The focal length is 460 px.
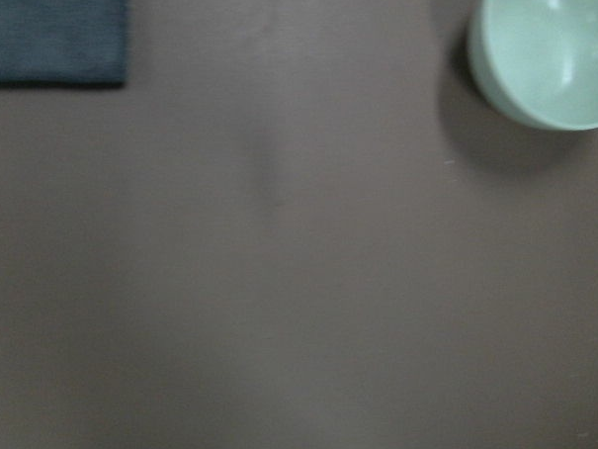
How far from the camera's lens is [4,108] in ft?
0.972

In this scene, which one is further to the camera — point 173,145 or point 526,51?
point 526,51

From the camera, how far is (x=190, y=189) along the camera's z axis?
0.318 meters

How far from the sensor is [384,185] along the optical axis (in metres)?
0.343

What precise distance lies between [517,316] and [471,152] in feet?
0.445

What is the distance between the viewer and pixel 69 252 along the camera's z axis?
30.5cm

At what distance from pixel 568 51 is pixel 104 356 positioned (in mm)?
402

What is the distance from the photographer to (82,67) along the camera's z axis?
0.299 metres

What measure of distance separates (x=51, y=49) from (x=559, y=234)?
15.66 inches

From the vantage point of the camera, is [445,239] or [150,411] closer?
[150,411]

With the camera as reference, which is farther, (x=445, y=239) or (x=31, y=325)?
(x=445, y=239)

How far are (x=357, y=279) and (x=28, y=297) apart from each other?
0.745 ft

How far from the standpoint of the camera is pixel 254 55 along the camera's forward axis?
1.061 feet

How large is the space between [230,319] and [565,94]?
0.297 meters

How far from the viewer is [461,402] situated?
358 millimetres

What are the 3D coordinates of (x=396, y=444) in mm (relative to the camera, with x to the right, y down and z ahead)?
(75, 169, 350)

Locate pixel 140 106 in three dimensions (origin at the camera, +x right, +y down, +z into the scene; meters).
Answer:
(-0.108, -0.080, 0.310)

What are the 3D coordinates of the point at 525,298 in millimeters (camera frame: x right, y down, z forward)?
(181, 59, 366)

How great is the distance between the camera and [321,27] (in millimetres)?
331

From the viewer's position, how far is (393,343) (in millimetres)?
347

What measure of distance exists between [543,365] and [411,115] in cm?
22.8
